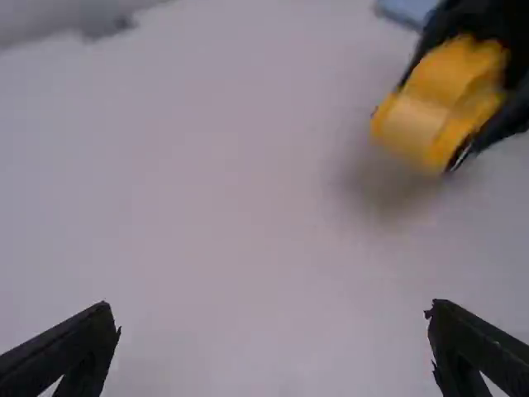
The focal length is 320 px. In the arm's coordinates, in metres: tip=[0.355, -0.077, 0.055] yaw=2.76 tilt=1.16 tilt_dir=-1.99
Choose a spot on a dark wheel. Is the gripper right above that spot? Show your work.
Dark wheel: at (459, 155)
Spot straight below the gripper: (255, 385)
Error right in the picture ≈ 0.114 m
Error up in the picture ≈ 0.110 m
Picture right, in the arm's axes = (cos(yaw), sin(yaw)) = (cos(2.76), sin(2.76)) = (-0.928, 0.372)
Picture up, in the arm's axes = (-sin(yaw), cos(yaw)) = (-0.372, -0.928)
Move = error right × picture right + error up × picture up = 0.114 × (-0.928, 0.372) + 0.110 × (-0.372, -0.928) = (-0.147, -0.060) m
New position = tip + move = (0.355, -0.077) + (-0.147, -0.060) = (0.208, -0.137) m
Length of the move = √((-0.147)² + (-0.060)²) = 0.159 m
Lined up (within 0.02 m)? 0.159 ≥ 0.02, so no
